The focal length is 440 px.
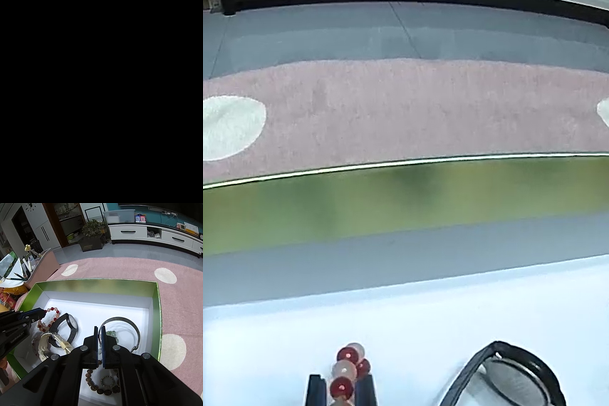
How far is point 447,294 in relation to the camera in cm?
19.4

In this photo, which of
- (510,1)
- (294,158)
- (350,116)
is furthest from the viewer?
(510,1)

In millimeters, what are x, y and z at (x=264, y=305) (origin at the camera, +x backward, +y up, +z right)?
(-178, -44, -61)

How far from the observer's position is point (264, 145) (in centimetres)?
25.5

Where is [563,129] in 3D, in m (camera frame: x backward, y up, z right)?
(-0.306, 0.056, 0.117)

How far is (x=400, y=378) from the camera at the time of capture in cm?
16.4

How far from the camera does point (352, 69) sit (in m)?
0.31

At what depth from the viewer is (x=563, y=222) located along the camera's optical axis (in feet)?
0.62

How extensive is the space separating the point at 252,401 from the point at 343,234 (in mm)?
75

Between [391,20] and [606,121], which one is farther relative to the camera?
[391,20]

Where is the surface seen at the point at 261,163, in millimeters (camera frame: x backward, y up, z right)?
(-244, 24, -83)

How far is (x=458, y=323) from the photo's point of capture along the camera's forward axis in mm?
185

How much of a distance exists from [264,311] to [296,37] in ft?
4.35

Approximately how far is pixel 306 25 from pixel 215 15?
0.39 metres

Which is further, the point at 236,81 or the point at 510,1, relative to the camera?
the point at 510,1

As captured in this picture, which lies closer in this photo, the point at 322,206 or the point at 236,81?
the point at 322,206

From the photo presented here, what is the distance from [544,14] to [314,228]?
1897 mm

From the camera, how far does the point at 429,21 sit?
58.96 inches

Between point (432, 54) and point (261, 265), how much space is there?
1265mm

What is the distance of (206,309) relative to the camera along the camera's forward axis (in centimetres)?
17.2

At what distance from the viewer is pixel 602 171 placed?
171mm

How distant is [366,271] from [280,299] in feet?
0.13

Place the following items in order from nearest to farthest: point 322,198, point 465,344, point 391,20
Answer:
1. point 322,198
2. point 465,344
3. point 391,20
